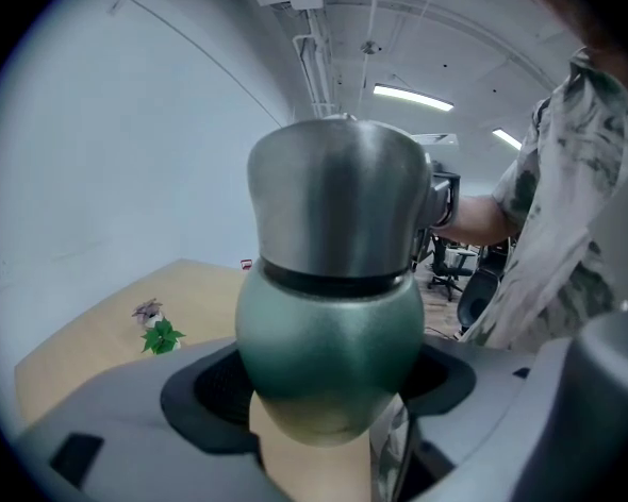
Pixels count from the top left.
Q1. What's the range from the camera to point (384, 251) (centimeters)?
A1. That's 7.4 cm.

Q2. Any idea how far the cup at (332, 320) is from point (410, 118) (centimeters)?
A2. Approximately 618.0 cm.

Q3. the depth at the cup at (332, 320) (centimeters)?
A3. I'd estimate 7.1 cm.

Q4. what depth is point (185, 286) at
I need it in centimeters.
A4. Looks like 61.9 cm.

